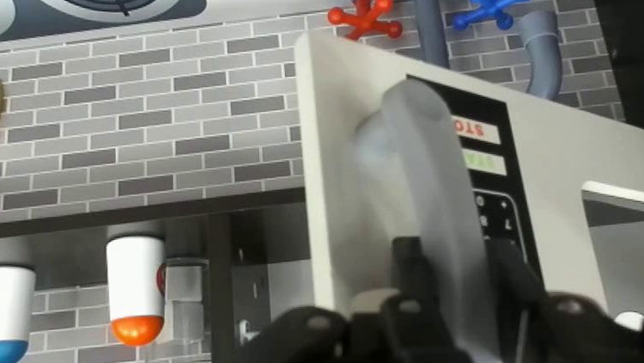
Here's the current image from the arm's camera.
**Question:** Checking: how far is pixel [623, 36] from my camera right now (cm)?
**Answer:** 46.1

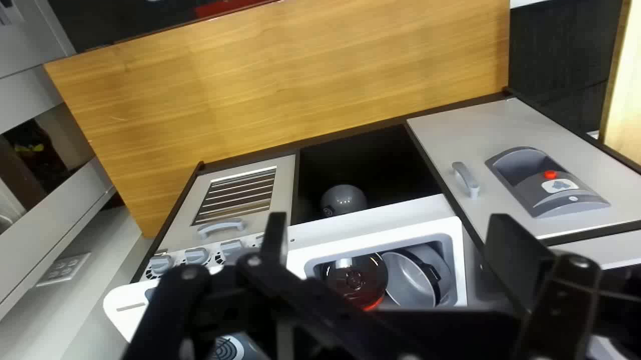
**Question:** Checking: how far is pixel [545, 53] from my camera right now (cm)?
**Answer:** 132.4

